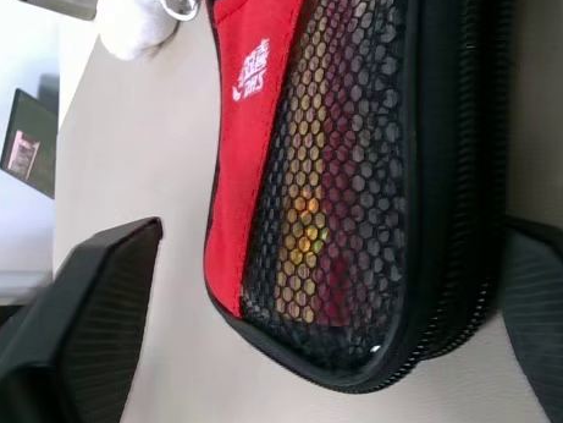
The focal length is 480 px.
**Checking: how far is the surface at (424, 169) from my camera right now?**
About 8.9 cm from the camera.

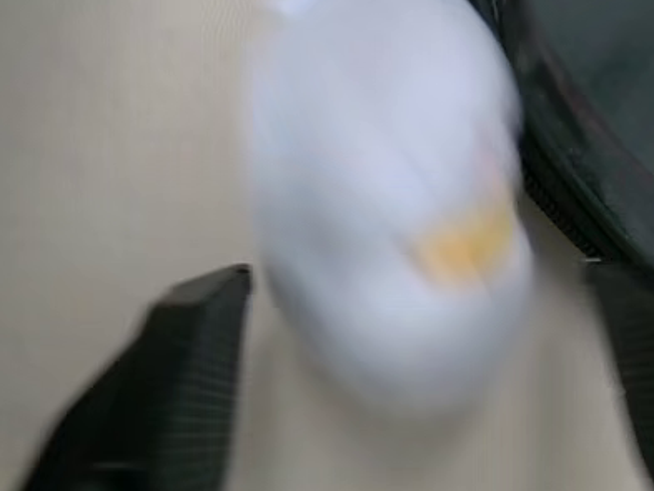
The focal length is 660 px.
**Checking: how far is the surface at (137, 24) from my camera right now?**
About 12.1 cm from the camera.

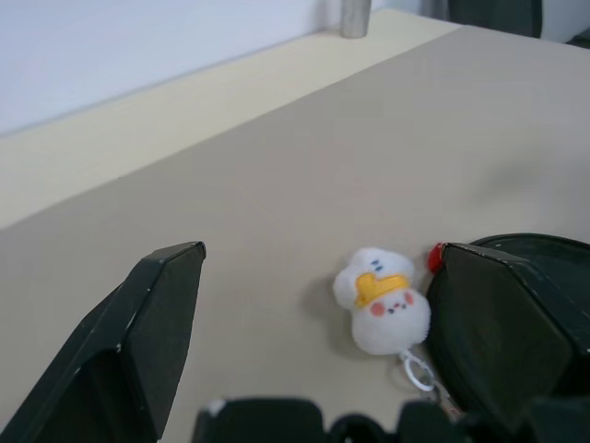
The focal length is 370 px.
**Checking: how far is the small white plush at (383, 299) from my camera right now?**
About 21.8 cm from the camera.

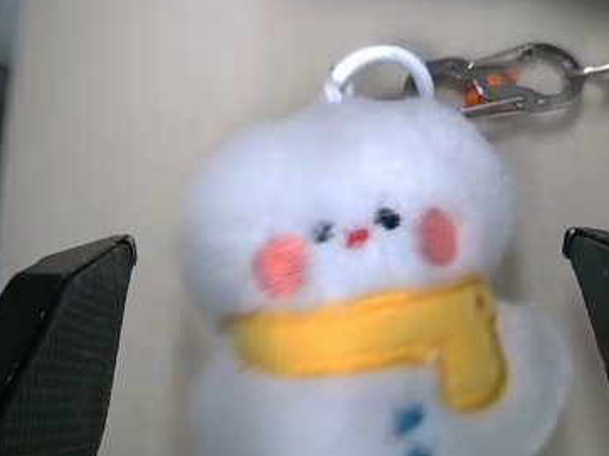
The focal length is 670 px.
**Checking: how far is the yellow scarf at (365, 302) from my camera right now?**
About 10.4 cm from the camera.

